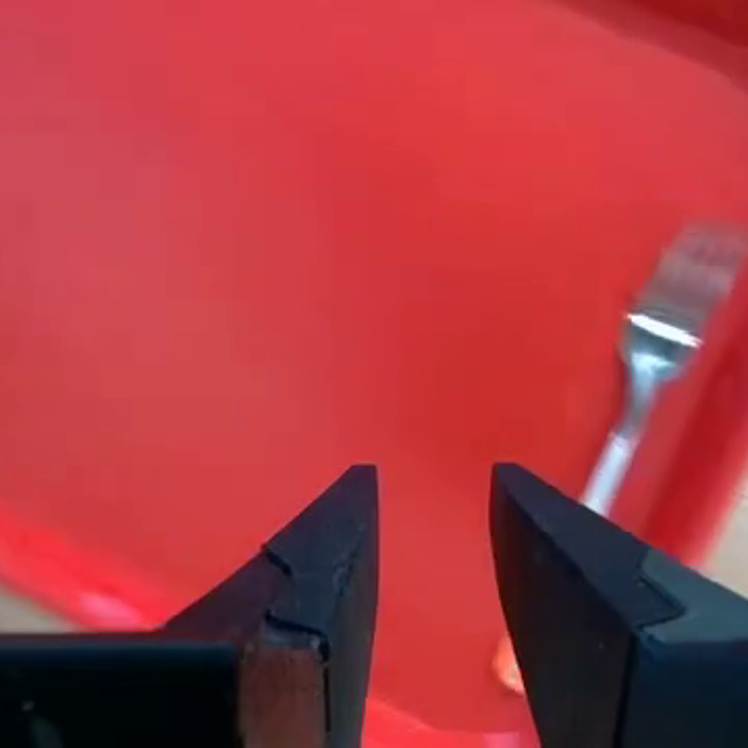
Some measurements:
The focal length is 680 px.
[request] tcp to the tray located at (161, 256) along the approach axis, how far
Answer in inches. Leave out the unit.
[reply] 8.1
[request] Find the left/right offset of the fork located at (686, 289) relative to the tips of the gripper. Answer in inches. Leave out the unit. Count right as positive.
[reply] 4.5
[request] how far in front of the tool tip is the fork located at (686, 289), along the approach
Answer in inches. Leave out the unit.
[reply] 6.8
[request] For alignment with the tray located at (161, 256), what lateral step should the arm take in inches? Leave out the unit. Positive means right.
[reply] -4.3
